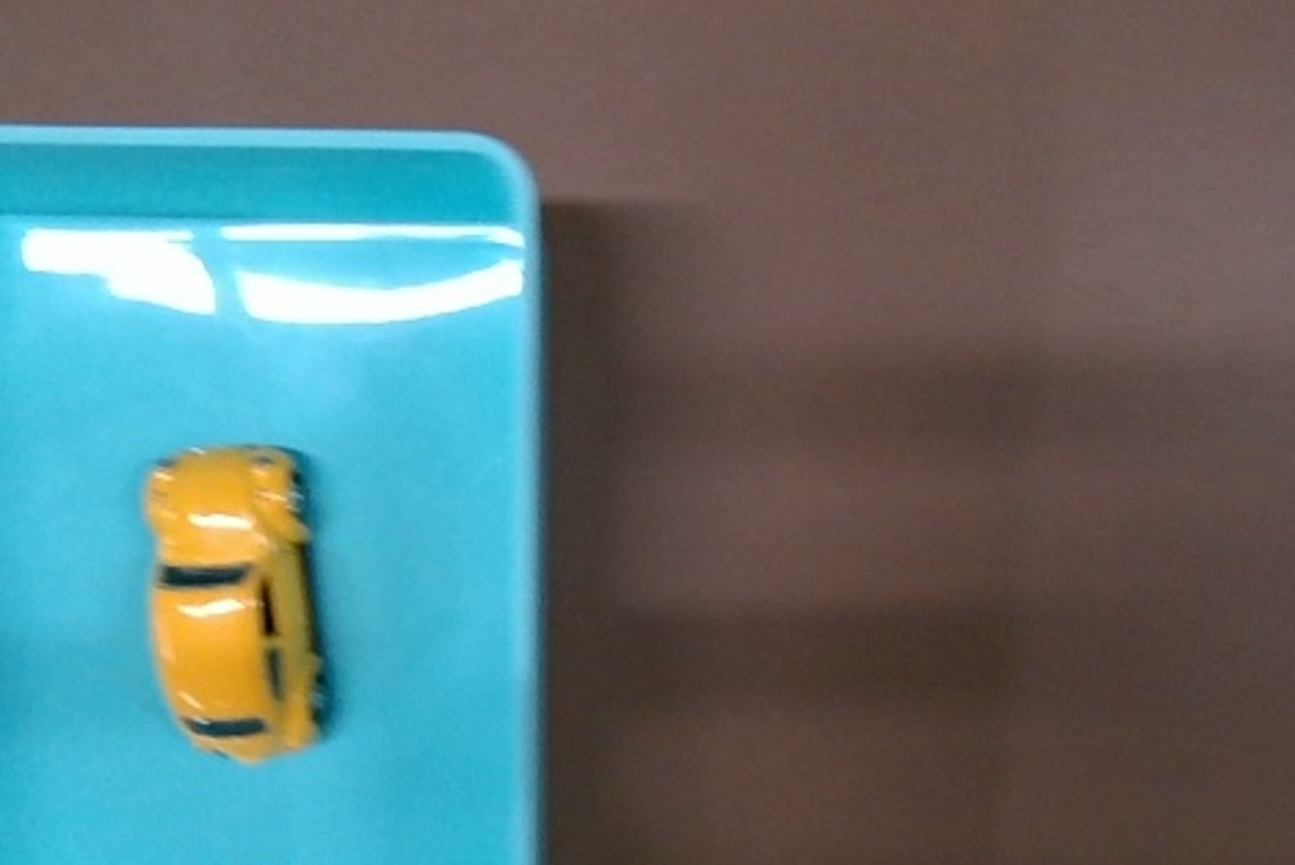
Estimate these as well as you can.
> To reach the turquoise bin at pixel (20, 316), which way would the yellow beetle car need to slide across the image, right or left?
left
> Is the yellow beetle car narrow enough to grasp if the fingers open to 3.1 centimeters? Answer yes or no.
no
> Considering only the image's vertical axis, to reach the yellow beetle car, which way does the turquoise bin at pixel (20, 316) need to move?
down
